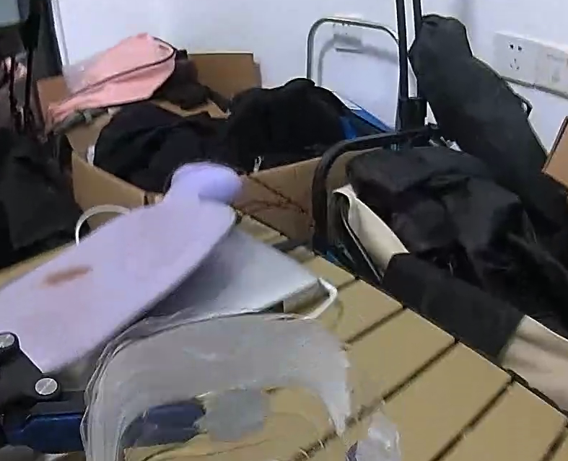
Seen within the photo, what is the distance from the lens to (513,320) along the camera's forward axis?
0.343 m

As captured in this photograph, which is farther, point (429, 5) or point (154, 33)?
point (154, 33)

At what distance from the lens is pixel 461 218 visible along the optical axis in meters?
0.434

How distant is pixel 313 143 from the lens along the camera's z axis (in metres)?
0.747

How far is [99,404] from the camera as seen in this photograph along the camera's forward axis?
0.299ft

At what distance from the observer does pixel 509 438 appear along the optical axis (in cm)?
24.9

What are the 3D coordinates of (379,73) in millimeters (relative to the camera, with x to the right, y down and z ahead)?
(218, -364, 957)

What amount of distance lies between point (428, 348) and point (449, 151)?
288mm

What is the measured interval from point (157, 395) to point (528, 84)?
2.765 feet

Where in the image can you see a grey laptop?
[262,271]

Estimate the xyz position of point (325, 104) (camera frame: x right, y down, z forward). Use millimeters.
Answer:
(78, -231, 784)

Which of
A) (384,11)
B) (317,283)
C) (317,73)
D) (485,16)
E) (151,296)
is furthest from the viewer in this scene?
(317,73)

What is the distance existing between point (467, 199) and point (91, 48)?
1481 mm

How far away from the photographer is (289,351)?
0.357 feet

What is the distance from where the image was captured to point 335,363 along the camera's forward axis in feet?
0.353

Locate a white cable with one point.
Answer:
(330,293)

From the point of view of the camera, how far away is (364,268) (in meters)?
0.513

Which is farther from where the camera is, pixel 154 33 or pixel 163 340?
pixel 154 33

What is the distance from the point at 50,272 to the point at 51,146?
0.883 m
